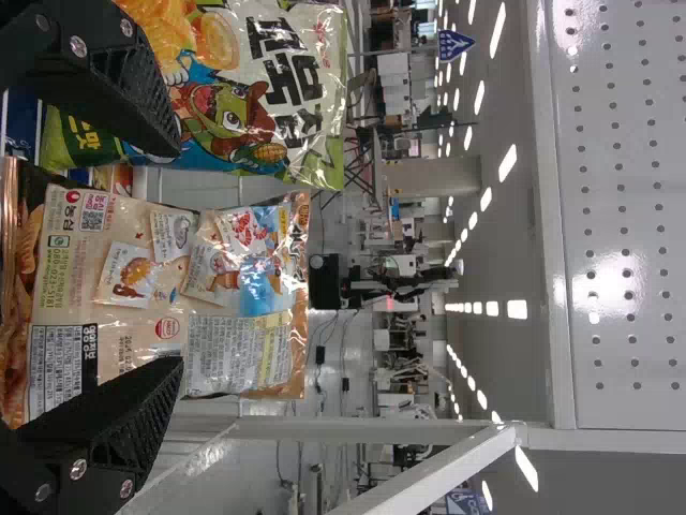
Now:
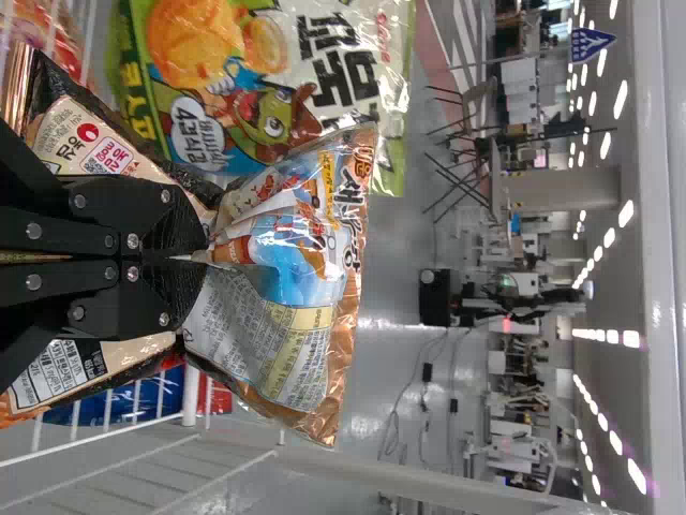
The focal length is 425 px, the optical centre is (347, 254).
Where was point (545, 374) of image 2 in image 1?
[423, 347]
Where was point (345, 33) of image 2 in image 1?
[291, 38]
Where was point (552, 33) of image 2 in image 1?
[421, 31]
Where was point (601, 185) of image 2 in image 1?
[466, 173]
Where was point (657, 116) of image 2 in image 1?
[553, 131]
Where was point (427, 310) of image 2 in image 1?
[318, 295]
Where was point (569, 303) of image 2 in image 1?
[445, 279]
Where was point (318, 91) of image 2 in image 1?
[271, 90]
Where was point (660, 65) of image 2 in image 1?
[553, 93]
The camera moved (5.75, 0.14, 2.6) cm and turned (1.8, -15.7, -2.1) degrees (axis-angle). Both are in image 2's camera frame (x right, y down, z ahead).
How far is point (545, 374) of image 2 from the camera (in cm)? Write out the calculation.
Same point in image 1: (423, 347)
Lens distortion: small
Corrected for the turn = (423, 347) rotated by (-1.8, 15.7, 2.1) degrees = (550, 376)
Disparity in x = 550 - 545 = 5 px, too small to triangulate
Depth ~ 543.9 cm
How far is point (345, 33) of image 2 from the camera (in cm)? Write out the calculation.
Same point in image 1: (291, 38)
Lens distortion: small
Corrected for the turn = (291, 38) rotated by (-1.8, 15.7, 2.1) degrees = (416, 54)
Disparity in x = 416 - 345 = 71 px
Pixels from centre = 416 - 347 = 69 px
Depth = (focal length * move right - pixels from centre * move ahead) / disparity = (425 * 5.75 - 69 * 2.6) / 71 = (2443.75 - 179.4) / 71 = 2264.35 / 71 = 31.9 cm
